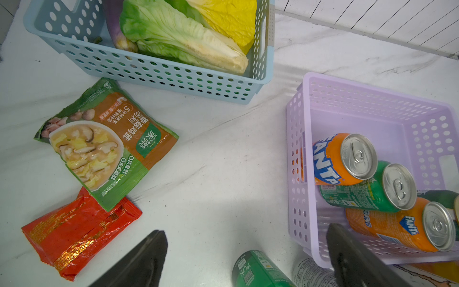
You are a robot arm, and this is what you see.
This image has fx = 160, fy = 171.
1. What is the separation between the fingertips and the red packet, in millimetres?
225 mm
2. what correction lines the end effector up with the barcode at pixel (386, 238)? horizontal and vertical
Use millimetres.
right 216 mm and down 132 mm
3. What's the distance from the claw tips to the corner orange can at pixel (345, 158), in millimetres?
165 mm
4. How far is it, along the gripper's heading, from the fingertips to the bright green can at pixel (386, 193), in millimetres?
86 mm
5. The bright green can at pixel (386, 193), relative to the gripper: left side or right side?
right
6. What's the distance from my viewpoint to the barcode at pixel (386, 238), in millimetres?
233 mm
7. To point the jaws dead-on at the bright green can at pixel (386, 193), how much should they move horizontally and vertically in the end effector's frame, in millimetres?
right 180 mm and down 50 mm
